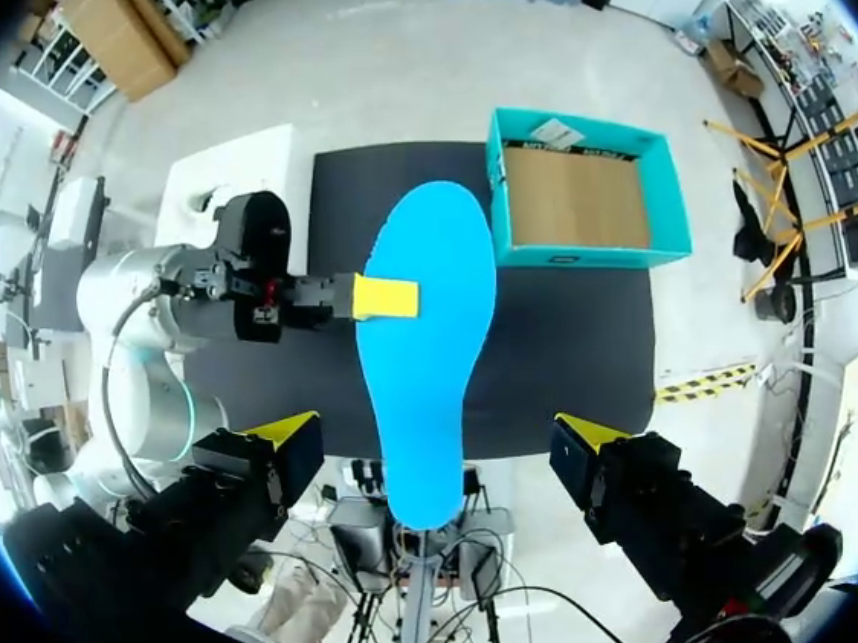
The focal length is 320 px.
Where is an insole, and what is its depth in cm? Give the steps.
Pixel: (434, 235)
Endpoints: (358, 345), (474, 361)
Apparent size = √((474 - 358)² + (361 - 345)²) = 117 px
Physical size ≈ 7.7 cm
Depth = focal length · physical size / apparent size = 320 · 7.7 / 117 = 21.1 cm
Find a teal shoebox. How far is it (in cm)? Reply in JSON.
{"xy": [583, 188], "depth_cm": 66.3}
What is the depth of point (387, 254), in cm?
21.4
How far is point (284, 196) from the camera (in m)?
0.54
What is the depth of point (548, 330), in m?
0.65
